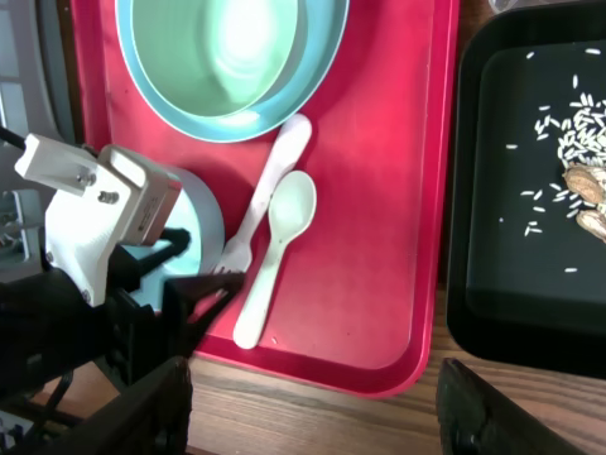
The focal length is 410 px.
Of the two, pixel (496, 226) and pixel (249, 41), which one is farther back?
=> Pixel (249, 41)
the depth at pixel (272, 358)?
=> 335 millimetres
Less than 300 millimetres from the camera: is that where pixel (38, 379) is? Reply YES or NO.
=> YES
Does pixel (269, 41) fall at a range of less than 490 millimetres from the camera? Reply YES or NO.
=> YES
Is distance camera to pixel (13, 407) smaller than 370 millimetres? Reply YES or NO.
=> NO
